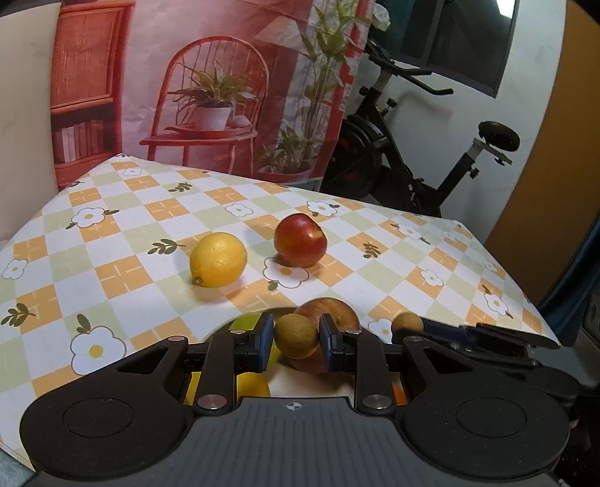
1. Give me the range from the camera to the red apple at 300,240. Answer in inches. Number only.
12.2
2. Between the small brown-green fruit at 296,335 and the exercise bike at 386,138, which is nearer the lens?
small brown-green fruit
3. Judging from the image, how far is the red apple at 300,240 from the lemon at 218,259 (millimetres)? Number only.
95
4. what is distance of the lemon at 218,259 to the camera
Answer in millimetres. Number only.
261
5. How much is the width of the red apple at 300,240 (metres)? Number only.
0.063
